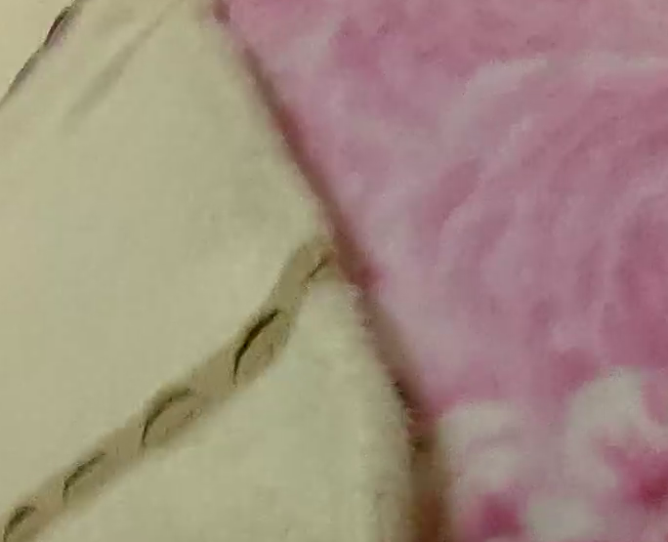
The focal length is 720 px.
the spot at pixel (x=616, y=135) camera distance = 18.6 centimeters
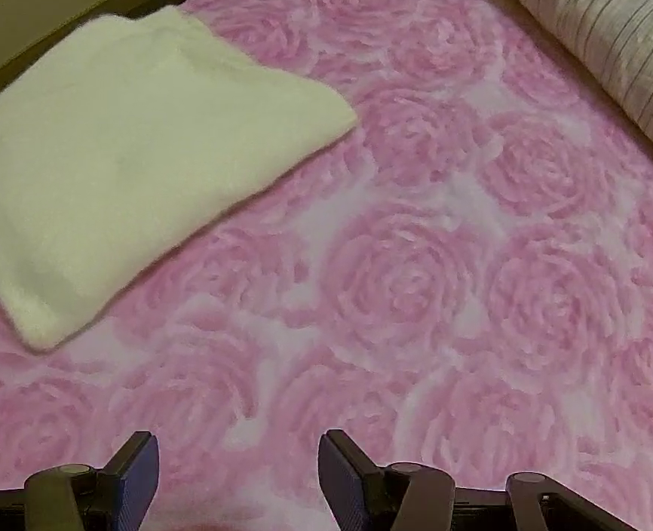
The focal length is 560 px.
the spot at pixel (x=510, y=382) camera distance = 41.2 centimeters
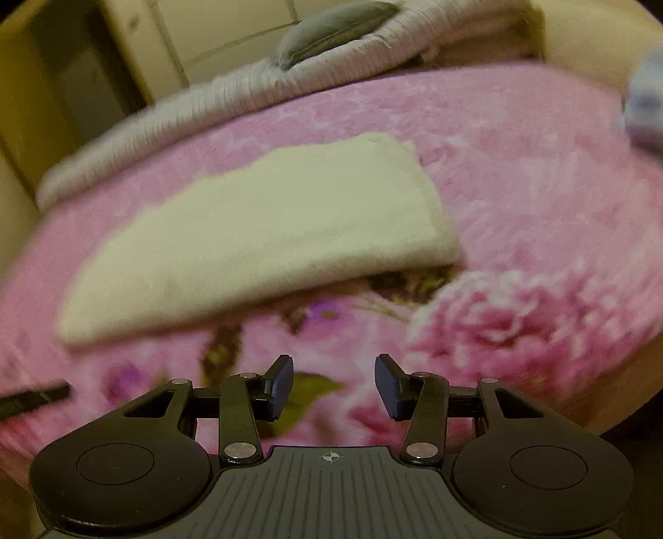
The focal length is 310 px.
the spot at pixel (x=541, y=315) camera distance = 18.7 centimeters
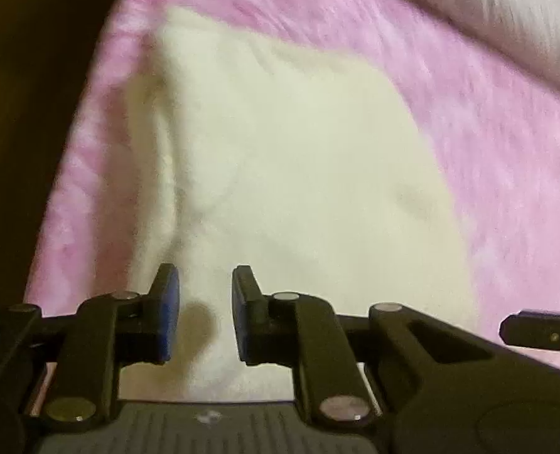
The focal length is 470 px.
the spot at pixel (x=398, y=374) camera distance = 8.1 centimeters
